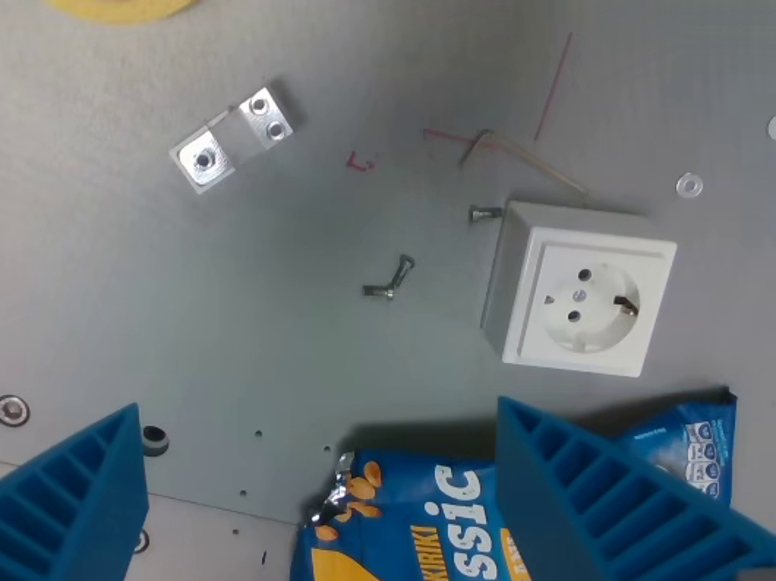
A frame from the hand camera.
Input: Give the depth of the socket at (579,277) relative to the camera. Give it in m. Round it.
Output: Close to 0.39 meters.
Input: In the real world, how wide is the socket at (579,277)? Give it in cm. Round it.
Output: About 7 centimeters across.
